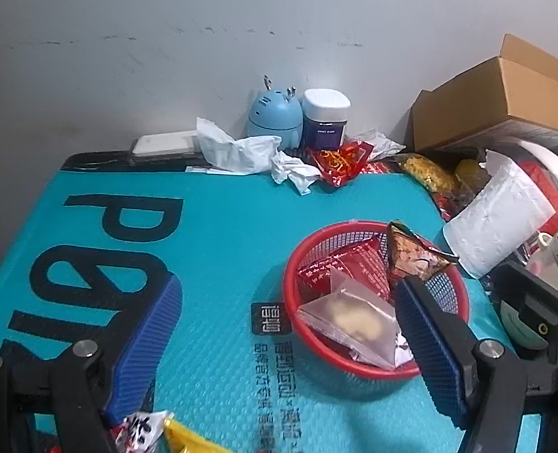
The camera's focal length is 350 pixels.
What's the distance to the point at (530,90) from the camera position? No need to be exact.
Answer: approx. 37 centimetres
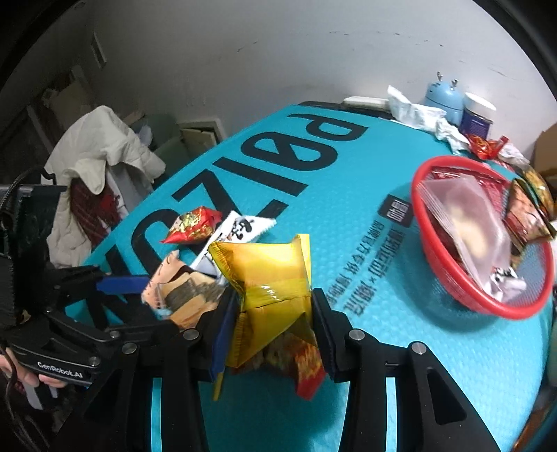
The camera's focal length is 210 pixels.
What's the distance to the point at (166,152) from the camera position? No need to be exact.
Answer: approx. 89 centimetres
